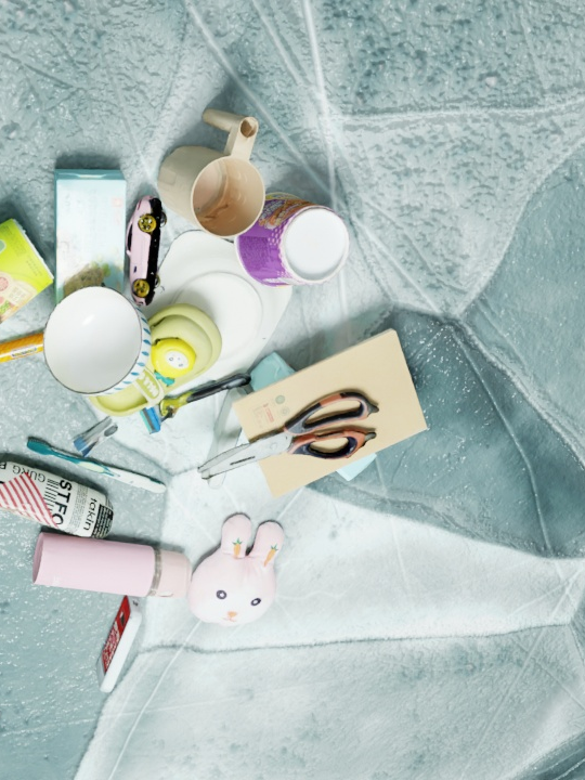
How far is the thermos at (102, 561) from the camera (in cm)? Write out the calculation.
Opposite edges: (34, 558), (190, 577)
Real span across the line of sight ~ 20.2 cm
Apparent span = sqrt((190 - 34)**2 + (577 - 558)**2) = 157 px
Focal length ~ 990 px
Distance = focal length * real span / apparent span = 990 * 20.2 / 157 = 127.4 cm
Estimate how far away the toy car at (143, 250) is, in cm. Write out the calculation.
Opposite edges: (152, 195), (136, 303)
Real span across the line of sight ~ 12.1 cm
Apparent span = sqrt((152 - 136)**2 + (303 - 195)**2) = 109 px
Distance = focal length * real span / apparent span = 990 * 12.1 / 109 = 109.9 cm
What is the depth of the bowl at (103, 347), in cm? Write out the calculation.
Opposite edges: (96, 286), (96, 395)
Real span across the line of sight ~ 11.7 cm
Apparent span = 395 - 286 = 109 px
Distance = focal length * real span / apparent span = 990 * 11.7 / 109 = 106.3 cm
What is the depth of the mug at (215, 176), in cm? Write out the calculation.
Opposite edges: (214, 108), (214, 235)
Real span across the line of sight ~ 13.3 cm
Apparent span = 235 - 108 = 127 px
Distance = focal length * real span / apparent span = 990 * 13.3 / 127 = 103.7 cm
